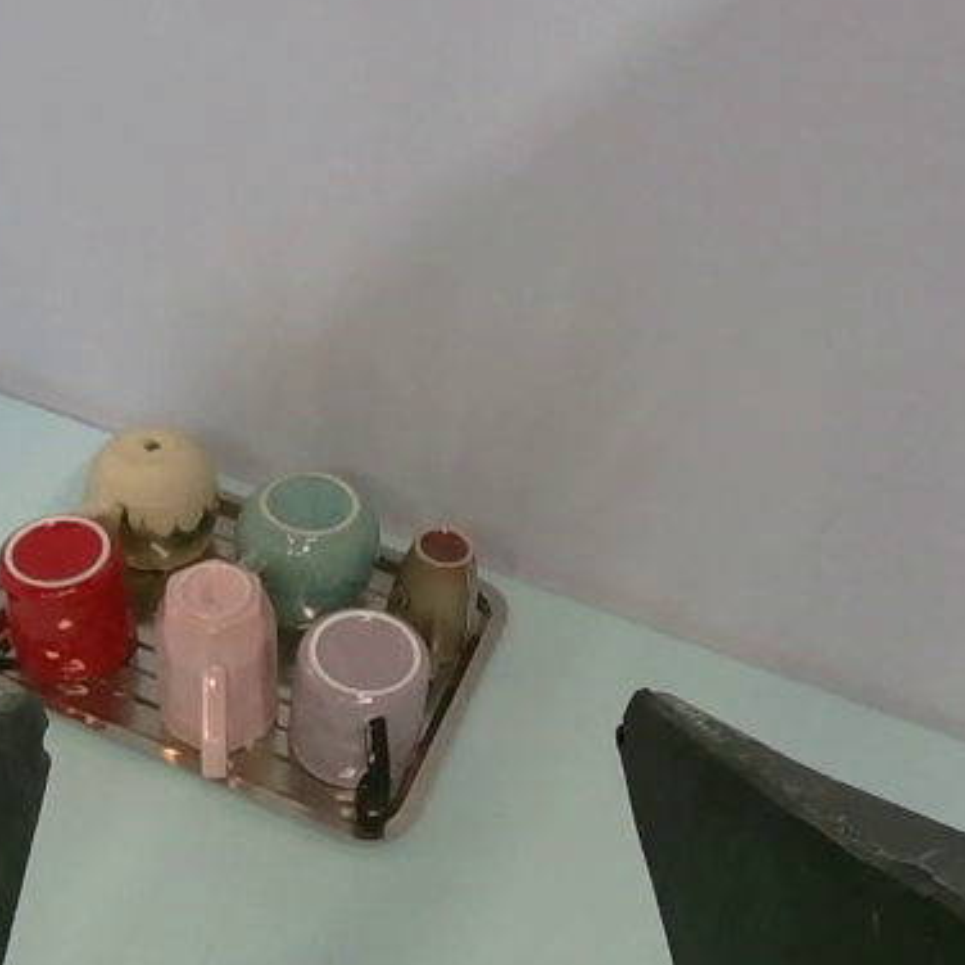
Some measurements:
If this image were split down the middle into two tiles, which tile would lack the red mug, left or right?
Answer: Right
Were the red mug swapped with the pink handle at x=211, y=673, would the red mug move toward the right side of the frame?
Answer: Yes
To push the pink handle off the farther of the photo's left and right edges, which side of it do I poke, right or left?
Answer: Left
